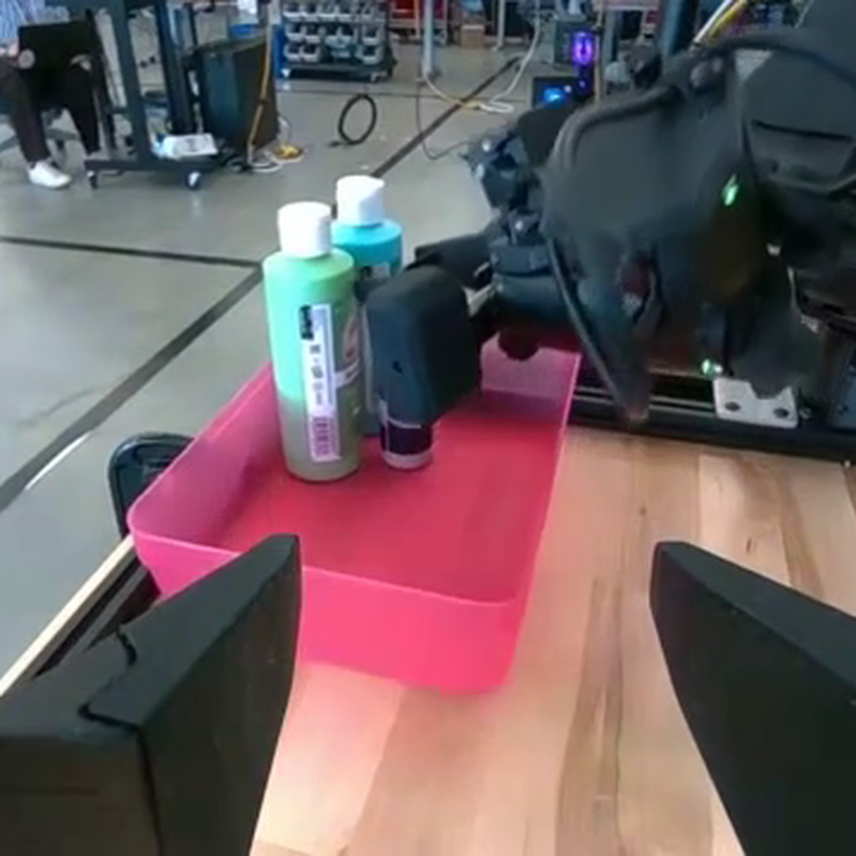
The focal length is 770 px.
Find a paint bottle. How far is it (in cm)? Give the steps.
Location: (310, 272)
Opposite edges: (300, 202), (331, 479)
Size in the image = sqrt((331 - 300)^2 + (479 - 202)^2) = 279 px
Physical size: about 16.1 cm
Distance = focal length * physical size / size in the image = 770 * 16.1 / 279 = 44.4 cm
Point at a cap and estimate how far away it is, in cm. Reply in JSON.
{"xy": [303, 222], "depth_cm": 40.2}
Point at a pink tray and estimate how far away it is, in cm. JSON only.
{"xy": [419, 538], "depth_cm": 43.4}
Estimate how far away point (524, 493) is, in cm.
46.5
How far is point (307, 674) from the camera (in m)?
0.356
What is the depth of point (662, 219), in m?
0.247
